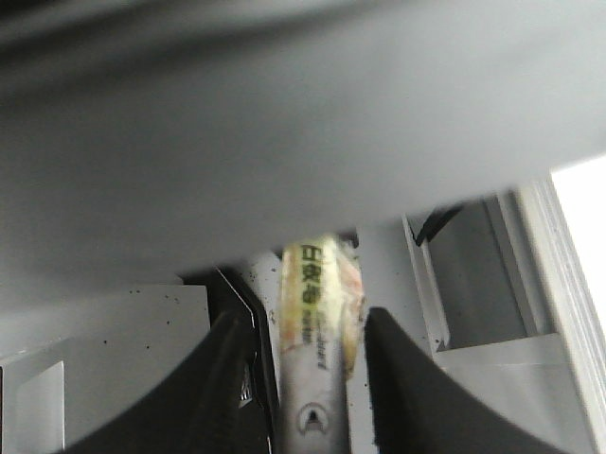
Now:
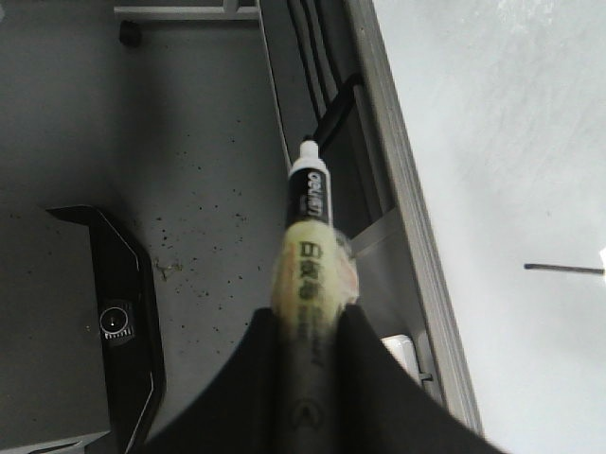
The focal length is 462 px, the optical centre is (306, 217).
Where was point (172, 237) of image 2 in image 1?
hidden
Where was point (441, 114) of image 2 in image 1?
out of view
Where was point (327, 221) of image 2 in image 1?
moved
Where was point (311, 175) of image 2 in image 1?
moved
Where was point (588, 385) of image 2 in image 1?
out of view
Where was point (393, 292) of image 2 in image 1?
[556, 430]
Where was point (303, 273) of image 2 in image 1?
moved
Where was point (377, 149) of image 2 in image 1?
[525, 244]
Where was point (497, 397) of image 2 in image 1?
out of view
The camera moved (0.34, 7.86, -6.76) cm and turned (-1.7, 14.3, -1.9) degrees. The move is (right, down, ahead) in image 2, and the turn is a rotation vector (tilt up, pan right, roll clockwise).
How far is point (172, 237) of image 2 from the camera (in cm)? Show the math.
In image 1: hidden, so can't triangulate
Estimated depth: about 107.7 cm
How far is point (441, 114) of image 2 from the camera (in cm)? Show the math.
In image 1: out of view, so can't triangulate
Estimated depth: about 31.2 cm
